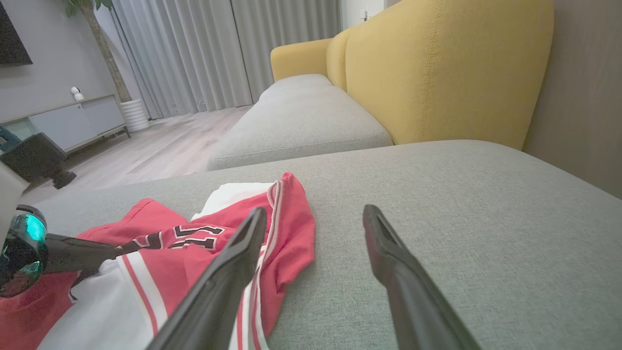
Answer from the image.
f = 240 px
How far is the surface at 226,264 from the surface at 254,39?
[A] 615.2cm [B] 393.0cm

B

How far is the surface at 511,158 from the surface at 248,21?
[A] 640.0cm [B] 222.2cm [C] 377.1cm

C

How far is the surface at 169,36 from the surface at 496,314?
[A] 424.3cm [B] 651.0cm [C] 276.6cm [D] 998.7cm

A

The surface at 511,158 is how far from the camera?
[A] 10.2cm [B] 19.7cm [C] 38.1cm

C

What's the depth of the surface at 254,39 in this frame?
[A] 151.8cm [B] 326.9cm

B

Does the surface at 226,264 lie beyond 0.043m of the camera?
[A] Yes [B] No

A

